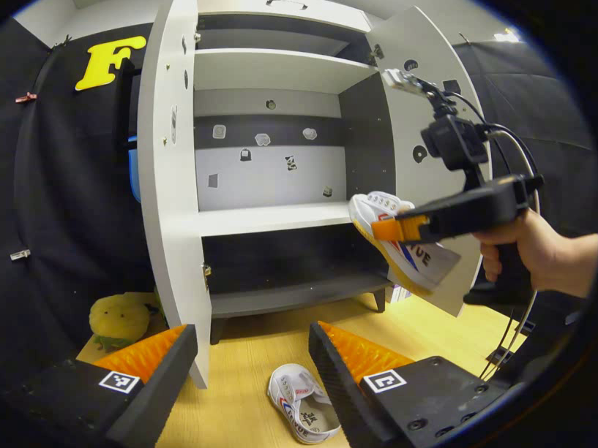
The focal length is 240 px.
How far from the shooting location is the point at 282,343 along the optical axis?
49.7 cm

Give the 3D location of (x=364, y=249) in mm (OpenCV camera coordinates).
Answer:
(205, 90, 707)

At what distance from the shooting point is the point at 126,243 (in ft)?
2.122

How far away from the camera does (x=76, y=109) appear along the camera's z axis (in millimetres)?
465

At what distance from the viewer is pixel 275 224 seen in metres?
0.449

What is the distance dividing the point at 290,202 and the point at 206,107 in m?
0.439

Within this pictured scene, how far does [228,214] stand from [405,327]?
58.6cm

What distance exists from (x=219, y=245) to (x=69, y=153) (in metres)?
0.699

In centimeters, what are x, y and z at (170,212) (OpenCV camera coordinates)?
(-12.1, -1.2, 19.8)

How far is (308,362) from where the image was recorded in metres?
0.433

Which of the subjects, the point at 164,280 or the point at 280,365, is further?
the point at 280,365

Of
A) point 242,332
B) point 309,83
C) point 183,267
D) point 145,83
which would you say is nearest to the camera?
point 145,83

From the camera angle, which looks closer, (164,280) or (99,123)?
(164,280)

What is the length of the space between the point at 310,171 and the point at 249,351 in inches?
24.12

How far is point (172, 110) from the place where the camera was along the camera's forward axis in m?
0.201

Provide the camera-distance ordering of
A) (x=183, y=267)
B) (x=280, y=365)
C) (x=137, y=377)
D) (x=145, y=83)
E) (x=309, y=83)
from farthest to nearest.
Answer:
1. (x=309, y=83)
2. (x=280, y=365)
3. (x=183, y=267)
4. (x=145, y=83)
5. (x=137, y=377)

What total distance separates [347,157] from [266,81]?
0.378m

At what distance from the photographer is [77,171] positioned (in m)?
0.525

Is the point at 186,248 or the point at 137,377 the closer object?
the point at 137,377

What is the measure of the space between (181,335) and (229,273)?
20.88 inches

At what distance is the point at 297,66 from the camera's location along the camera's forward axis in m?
0.488

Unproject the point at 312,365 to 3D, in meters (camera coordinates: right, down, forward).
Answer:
(0.048, 0.347, 0.426)

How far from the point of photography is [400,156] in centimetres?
50.5
